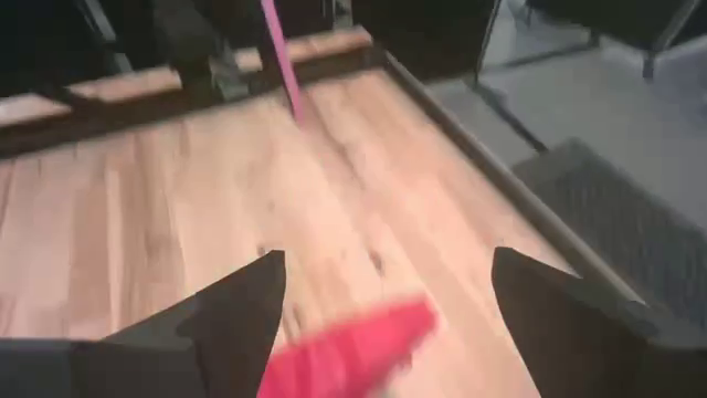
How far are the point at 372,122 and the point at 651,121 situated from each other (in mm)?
1860

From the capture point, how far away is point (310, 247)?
469 millimetres

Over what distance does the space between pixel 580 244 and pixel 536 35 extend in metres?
2.335

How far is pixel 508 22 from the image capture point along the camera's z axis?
2.417 m

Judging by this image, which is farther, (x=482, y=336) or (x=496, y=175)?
(x=496, y=175)

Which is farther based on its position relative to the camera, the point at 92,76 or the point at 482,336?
the point at 92,76

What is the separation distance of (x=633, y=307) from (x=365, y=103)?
2.079ft

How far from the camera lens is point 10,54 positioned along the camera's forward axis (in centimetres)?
102.8

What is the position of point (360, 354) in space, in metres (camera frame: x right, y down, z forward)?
(0.002, 0.056, 0.130)

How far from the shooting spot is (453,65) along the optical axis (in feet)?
6.153

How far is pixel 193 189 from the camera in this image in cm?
52.7

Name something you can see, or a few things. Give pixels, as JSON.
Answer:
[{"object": "red nozzle", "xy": [352, 345]}]

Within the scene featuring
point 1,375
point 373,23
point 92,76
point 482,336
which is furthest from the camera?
point 373,23

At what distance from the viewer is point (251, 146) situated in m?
0.588

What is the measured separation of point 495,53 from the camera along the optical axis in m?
2.154

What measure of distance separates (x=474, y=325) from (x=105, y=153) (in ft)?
1.990

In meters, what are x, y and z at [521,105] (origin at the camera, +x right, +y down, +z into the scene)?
(0.859, -0.492, 1.828)

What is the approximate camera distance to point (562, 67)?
206.5 centimetres
